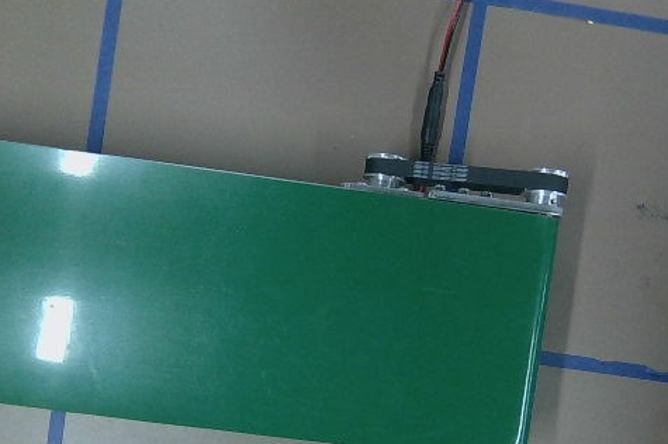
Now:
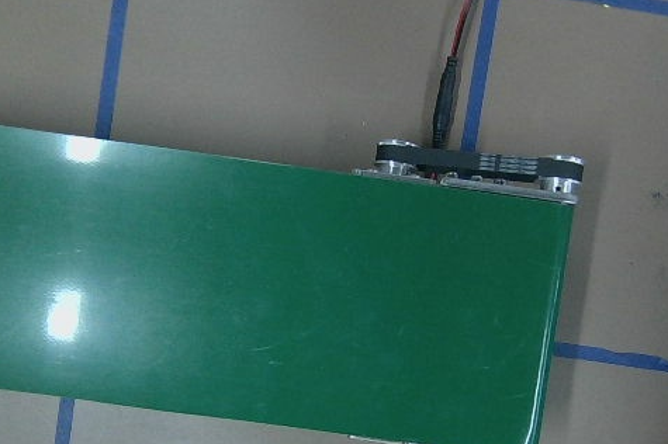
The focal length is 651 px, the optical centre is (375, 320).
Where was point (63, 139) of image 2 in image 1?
[57, 153]
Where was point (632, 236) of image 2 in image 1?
[617, 247]
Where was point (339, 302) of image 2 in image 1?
[329, 314]
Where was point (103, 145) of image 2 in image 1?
[96, 159]
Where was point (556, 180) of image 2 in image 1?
[541, 193]
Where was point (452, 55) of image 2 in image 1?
[439, 69]
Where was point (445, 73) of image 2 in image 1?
[432, 87]
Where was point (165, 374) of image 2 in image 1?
[156, 385]
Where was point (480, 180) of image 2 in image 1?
[467, 193]
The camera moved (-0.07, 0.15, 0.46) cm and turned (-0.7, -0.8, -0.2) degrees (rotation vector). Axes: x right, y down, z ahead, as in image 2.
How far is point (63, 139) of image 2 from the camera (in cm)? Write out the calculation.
In image 1: (57, 153)
Lens distortion: small
Without the rotation = (57, 153) rotated by (0.7, 0.8, 0.2) degrees = (68, 145)
Disparity in y = 145 - 139 = 6 px, too small to triangulate
Depth ≈ 36.5 cm
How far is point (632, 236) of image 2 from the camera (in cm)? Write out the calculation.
In image 1: (617, 247)
Lens distortion: small
Without the rotation = (617, 247) rotated by (0.7, 0.8, 0.2) degrees = (628, 239)
Disparity in x = 628 - 632 = -4 px, too small to triangulate
Depth ≈ 44.3 cm
